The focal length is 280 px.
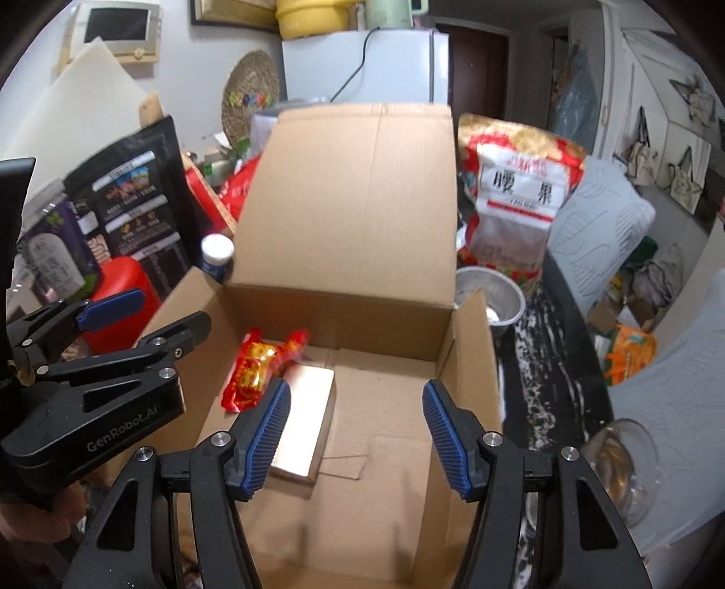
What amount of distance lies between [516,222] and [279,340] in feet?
1.040

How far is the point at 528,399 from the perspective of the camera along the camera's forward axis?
0.256 meters

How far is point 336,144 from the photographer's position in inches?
10.97

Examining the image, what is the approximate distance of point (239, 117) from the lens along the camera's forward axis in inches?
16.27

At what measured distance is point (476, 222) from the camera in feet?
1.035

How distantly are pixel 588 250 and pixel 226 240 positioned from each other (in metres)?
0.588

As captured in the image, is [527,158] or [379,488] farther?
[527,158]

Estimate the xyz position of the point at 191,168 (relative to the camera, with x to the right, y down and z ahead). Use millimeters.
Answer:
(-187, -158, 245)

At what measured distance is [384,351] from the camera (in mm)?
300

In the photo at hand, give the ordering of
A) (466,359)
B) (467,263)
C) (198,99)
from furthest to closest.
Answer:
(198,99), (467,263), (466,359)

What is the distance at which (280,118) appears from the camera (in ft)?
0.994

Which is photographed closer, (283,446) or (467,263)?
(283,446)

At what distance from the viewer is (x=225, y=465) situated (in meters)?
0.067

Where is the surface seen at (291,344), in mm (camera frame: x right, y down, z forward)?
(-63, 34, 261)

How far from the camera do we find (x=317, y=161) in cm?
27.8

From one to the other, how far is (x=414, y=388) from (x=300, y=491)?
0.153 m

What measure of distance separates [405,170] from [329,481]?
31.0 centimetres
